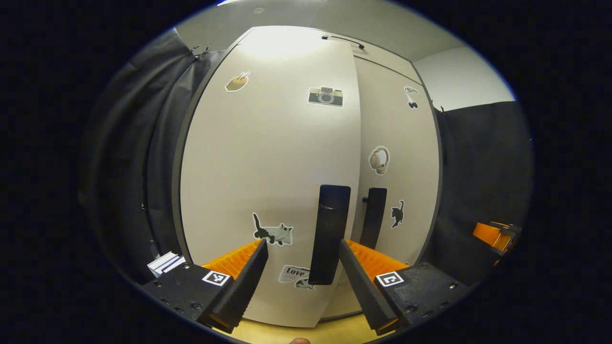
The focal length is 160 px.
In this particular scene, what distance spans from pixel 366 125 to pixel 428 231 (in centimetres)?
29.9

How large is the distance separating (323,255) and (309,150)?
0.131 metres

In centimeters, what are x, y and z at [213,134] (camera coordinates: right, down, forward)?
(-11.4, -5.5, 16.0)

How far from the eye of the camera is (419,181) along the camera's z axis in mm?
237

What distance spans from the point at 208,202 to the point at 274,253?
0.103 m

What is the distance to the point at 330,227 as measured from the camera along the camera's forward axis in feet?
0.481

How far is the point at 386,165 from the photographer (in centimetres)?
23.1

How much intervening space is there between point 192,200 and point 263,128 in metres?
0.137

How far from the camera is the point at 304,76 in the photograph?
0.541 ft

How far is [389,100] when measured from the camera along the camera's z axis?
9.43 inches

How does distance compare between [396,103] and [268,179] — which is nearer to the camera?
[268,179]

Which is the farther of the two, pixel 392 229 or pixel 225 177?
pixel 392 229

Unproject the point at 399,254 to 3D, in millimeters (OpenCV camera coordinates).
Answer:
(197, 191, 230)

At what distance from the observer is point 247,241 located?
5.99 inches

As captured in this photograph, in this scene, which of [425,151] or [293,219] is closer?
[293,219]

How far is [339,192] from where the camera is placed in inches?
5.92

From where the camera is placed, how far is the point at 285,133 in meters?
0.159

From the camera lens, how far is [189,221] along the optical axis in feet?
0.505

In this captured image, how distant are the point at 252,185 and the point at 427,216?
1.118 ft

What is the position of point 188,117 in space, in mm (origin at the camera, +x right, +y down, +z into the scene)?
(-174, -96, 164)

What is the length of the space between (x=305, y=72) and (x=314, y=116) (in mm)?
83
